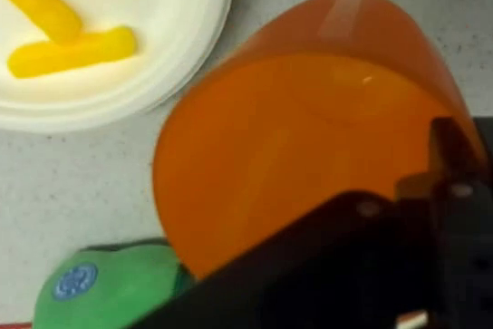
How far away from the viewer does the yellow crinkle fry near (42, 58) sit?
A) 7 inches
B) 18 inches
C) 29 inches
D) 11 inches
D
